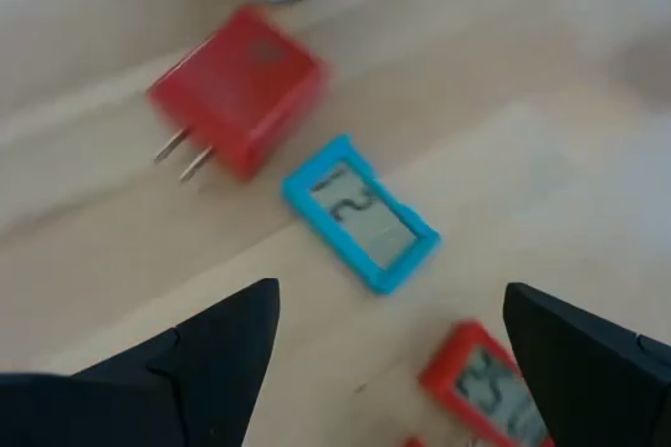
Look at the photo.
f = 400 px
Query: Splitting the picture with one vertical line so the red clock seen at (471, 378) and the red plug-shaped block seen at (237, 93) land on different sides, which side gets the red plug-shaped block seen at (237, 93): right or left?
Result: left
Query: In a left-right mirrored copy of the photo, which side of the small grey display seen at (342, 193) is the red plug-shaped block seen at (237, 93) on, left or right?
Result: right
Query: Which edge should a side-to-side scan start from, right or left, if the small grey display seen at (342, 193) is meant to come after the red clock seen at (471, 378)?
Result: right
